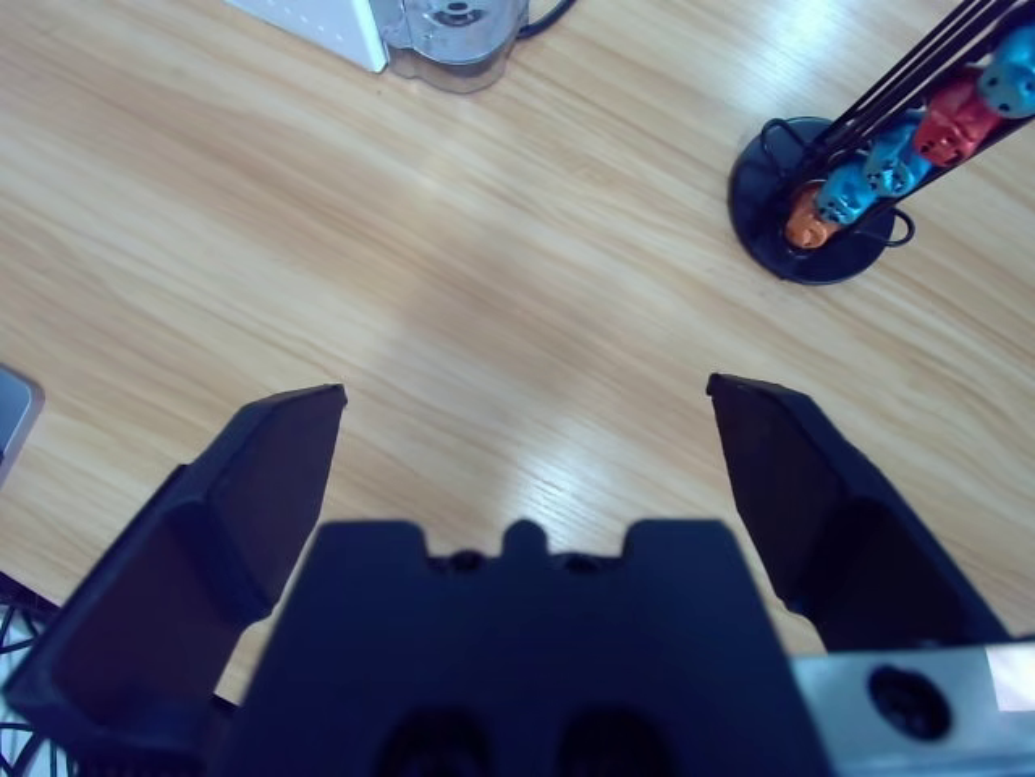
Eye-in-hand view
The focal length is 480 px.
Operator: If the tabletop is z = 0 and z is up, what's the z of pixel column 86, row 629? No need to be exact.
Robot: Roughly 24 cm
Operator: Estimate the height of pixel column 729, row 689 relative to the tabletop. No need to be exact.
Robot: Roughly 26 cm
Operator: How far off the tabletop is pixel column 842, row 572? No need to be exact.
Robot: Roughly 22 cm
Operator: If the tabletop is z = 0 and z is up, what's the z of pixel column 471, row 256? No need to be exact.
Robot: Roughly 0 cm
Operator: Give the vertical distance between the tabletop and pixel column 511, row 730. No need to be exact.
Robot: Roughly 26 cm
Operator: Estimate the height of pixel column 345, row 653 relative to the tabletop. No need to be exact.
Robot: Roughly 25 cm
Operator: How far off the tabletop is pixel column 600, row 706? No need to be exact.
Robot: Roughly 26 cm
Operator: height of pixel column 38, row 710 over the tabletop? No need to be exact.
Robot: Roughly 25 cm
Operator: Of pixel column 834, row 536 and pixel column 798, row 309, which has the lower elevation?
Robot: Pixel column 798, row 309
